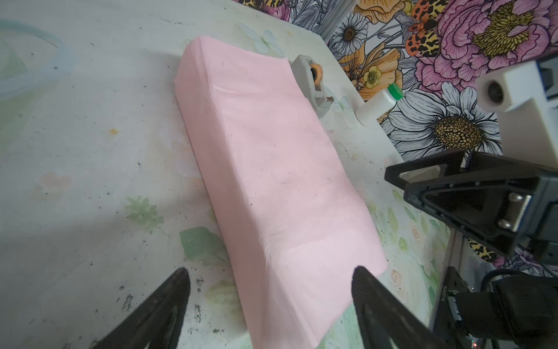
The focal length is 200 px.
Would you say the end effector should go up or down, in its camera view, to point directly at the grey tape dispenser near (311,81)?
up

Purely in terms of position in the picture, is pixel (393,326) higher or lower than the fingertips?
lower

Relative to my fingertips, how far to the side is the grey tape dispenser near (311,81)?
right by 3.3 in

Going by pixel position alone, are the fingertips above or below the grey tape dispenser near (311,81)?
below

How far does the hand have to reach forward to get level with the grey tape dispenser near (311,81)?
approx. 14.1 in

